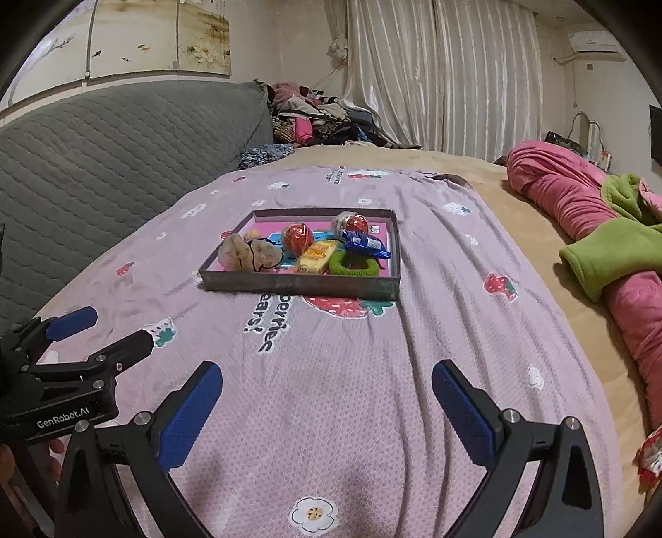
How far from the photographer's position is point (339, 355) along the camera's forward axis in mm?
253

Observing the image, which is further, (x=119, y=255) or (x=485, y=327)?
(x=119, y=255)

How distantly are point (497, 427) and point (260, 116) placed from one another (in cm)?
186.1

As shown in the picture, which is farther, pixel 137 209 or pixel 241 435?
pixel 137 209

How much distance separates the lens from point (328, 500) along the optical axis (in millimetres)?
139

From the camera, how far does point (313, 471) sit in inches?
6.22

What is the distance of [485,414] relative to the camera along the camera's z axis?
0.219ft

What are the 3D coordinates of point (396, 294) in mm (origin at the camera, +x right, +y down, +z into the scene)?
(90, 7, 329)

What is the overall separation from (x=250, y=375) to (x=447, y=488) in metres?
0.210

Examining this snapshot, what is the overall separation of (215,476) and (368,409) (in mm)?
144

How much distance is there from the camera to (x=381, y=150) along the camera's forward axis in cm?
134.2

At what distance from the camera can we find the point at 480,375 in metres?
0.211

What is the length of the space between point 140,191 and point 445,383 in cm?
98.2

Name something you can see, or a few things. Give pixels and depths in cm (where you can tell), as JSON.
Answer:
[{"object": "shallow dark tray", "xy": [298, 286], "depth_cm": 34.7}, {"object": "yellow packet", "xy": [317, 257], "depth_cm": 36.7}, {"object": "foil-wrapped red ball", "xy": [352, 224], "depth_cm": 41.2}, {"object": "green ring", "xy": [354, 265]}, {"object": "blue wrapper", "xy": [366, 244], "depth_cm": 36.5}]

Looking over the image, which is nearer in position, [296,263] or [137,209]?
[296,263]

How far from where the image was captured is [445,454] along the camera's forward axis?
0.158 m

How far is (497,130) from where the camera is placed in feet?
6.196

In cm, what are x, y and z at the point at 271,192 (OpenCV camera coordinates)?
(-16.7, -28.3, 69.0)
